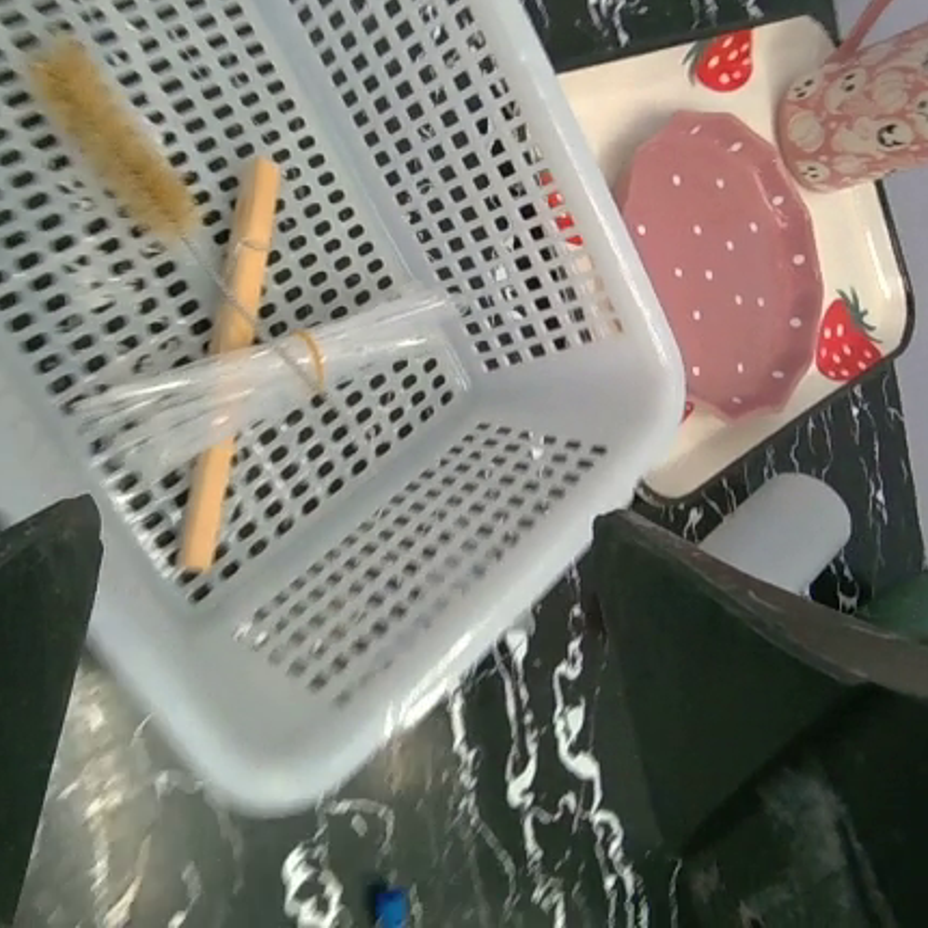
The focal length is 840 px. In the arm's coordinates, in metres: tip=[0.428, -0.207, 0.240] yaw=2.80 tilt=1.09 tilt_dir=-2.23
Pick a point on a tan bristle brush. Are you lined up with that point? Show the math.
Tan bristle brush: at (72, 91)
Where the gripper would land if lowered vertically: (73, 525)
Offset right in the picture: about -0.014 m
Offset up in the picture: about 0.171 m
Picture right, in the arm's axes = (cos(yaw), sin(yaw)) = (cos(2.80), sin(2.80)) = (-0.942, 0.335)
Picture up, in the arm's axes = (-sin(yaw), cos(yaw)) = (-0.335, -0.942)
Move = offset right * picture right + offset up * picture up = -0.014 * (-0.942, 0.335) + 0.171 * (-0.335, -0.942) = (-0.044, -0.166) m
New position = tip + move = (0.428, -0.207) + (-0.044, -0.166) = (0.384, -0.373) m
Length of the move = sqrt((-0.044)^2 + (-0.166)^2) = 0.172 m
Lined up (within 0.02 m)? 0.172 >= 0.02, so no
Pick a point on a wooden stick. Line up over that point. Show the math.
Wooden stick: at (255, 210)
Where the gripper would land if lowered vertically: (73, 525)
Offset right in the picture: about 0.063 m
Offset up in the picture: about 0.136 m
Picture right, in the arm's axes = (cos(yaw), sin(yaw)) = (cos(2.80), sin(2.80)) = (-0.942, 0.335)
Picture up, in the arm's axes = (-sin(yaw), cos(yaw)) = (-0.335, -0.942)
Move = offset right * picture right + offset up * picture up = 0.063 * (-0.942, 0.335) + 0.136 * (-0.335, -0.942) = (-0.105, -0.107) m
New position = tip + move = (0.428, -0.207) + (-0.105, -0.107) = (0.323, -0.314) m
Length of the move = sqrt((-0.105)^2 + (-0.107)^2) = 0.150 m
Lined up to begin with (within 0.02 m)? 0.150 >= 0.02, so no
